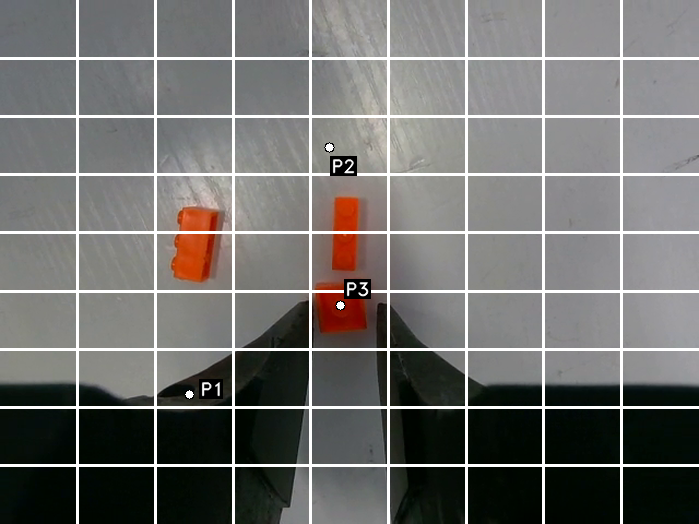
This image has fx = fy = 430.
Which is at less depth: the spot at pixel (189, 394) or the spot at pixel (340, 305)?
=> the spot at pixel (189, 394)
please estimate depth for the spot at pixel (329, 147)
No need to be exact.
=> 14 cm
